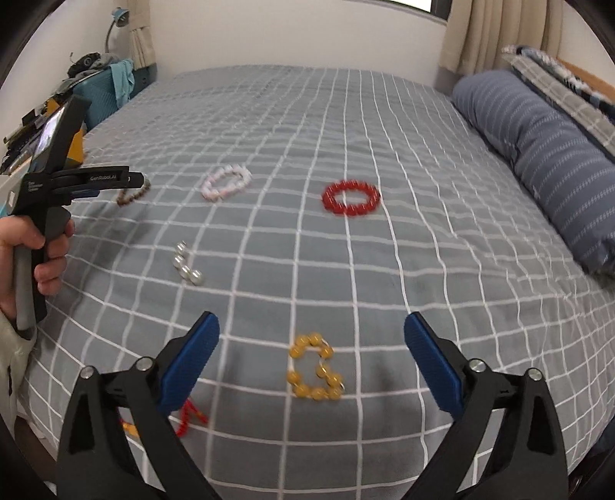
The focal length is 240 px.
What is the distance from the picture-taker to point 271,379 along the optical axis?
0.478ft

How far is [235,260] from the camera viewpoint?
7.99 inches

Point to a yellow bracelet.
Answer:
(315, 367)

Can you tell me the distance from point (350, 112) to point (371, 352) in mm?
603

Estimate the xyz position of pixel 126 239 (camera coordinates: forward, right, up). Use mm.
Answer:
(211, -217, 13)

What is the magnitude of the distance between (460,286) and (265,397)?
7.95 inches

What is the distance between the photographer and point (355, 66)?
81.8 cm

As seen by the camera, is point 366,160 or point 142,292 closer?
point 142,292

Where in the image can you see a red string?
(184, 427)

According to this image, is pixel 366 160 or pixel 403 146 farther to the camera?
pixel 403 146

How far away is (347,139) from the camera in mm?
432

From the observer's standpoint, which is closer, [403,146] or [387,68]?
[403,146]

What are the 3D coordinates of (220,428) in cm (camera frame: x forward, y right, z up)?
(11.5, -6.2, -11.9)

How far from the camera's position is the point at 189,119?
500mm

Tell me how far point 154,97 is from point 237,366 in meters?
1.125

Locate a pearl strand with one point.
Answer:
[178,261]

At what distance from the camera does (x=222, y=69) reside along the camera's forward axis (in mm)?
789

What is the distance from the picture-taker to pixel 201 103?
60.3cm

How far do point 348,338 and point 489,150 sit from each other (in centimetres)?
75.3

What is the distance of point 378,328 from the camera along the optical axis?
176 mm
